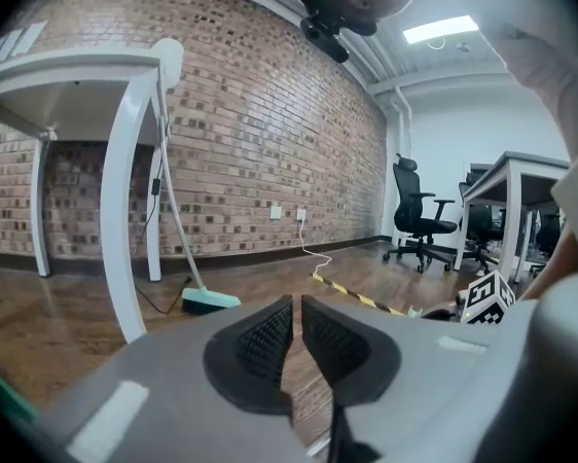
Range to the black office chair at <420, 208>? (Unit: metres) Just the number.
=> 1.36
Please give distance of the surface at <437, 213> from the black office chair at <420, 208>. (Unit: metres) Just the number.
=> 0.22
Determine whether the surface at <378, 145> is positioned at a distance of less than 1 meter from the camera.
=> Nope.
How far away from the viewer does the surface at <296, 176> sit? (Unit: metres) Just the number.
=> 1.20
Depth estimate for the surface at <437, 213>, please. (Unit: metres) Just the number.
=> 1.27
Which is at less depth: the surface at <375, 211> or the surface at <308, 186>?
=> surface at <308, 186>
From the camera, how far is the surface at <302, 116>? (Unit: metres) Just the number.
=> 1.12
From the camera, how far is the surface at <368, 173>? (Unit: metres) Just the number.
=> 1.95
